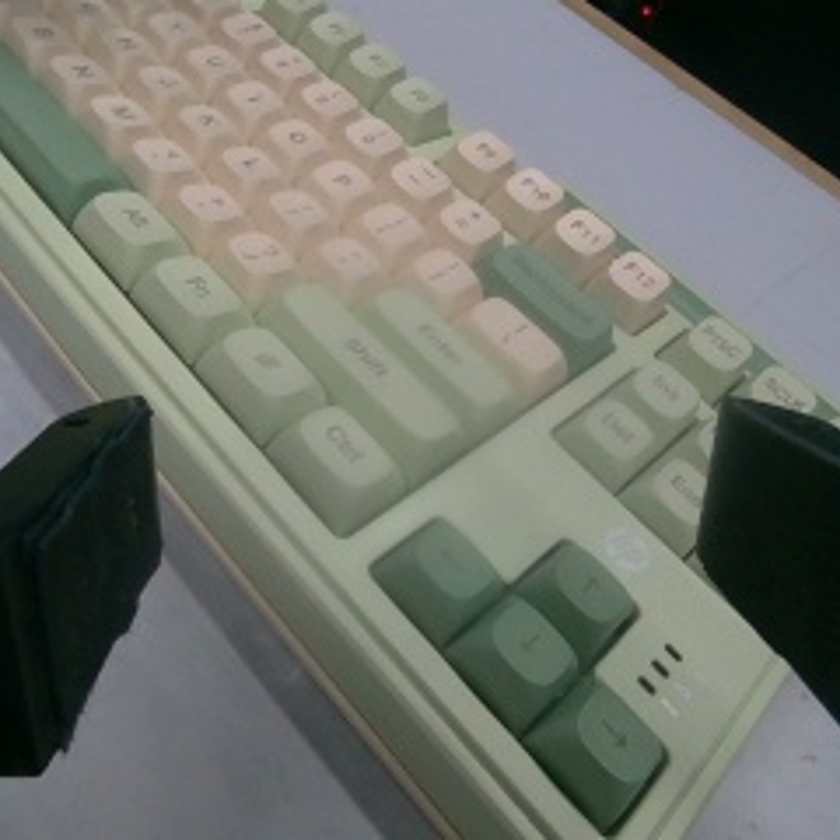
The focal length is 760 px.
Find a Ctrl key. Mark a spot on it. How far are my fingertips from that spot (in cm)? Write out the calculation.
Where the fingertips would meet: at (429, 464), depth ≈ 11.2 cm
Ctrl key: at (327, 453), depth ≈ 14.1 cm
Ahead = object depth − fingertip depth = 14.1 − 11.2 = 2.9 cm
Right of the fingertips ≈ -1.7 cm
Down from the fingertips ≈ 0.0 cm
Straight-line distance = √(ahead² + right² + down²) = √(2.9² + (-1.7)² + 0.0²) = 3.4 cm
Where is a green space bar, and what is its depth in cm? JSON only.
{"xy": [22, 117], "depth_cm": 17.6}
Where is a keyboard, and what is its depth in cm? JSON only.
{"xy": [428, 369], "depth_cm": 16.3}
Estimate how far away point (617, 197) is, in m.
0.311
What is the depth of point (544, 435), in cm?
16.7
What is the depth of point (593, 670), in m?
0.136
